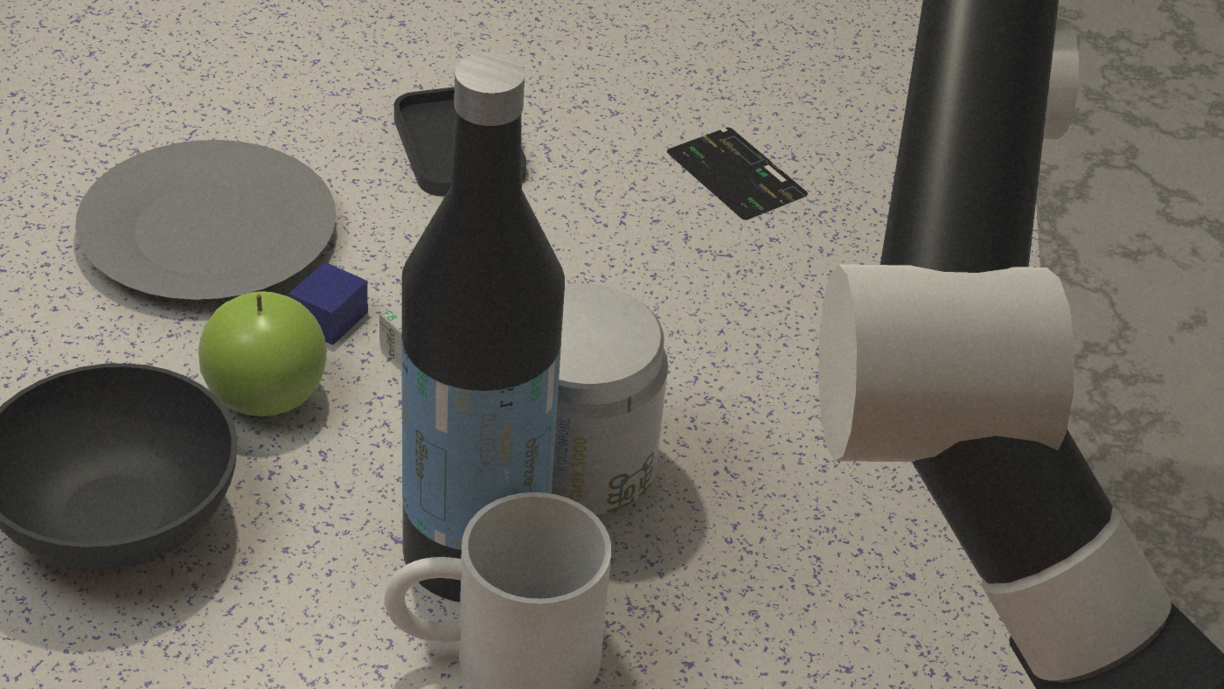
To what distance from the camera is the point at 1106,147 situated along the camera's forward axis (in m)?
2.523

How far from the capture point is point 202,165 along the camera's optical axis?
4.185ft

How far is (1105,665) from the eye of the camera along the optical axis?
2.137ft

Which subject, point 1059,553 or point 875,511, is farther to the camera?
point 875,511

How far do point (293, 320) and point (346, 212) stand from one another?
0.183m

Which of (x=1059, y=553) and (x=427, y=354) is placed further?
(x=427, y=354)

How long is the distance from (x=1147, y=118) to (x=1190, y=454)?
615 mm

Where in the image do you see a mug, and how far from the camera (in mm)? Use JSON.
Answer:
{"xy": [527, 565], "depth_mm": 1017}

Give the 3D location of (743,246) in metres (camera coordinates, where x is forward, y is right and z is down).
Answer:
(1.268, 0.083, -0.062)

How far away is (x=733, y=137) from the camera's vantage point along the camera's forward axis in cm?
135.2

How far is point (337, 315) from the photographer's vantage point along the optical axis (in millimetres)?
1165

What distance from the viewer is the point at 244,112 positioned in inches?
52.68

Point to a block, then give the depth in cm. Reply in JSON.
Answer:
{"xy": [333, 299], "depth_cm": 116.7}

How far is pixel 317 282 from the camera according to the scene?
1.177 metres

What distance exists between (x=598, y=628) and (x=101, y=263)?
411mm

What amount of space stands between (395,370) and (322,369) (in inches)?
2.36

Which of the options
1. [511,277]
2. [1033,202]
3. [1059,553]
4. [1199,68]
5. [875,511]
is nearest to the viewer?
[1059,553]

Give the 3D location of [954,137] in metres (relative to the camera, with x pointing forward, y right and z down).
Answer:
(0.684, 0.116, -0.070)

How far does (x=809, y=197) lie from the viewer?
4.298 ft
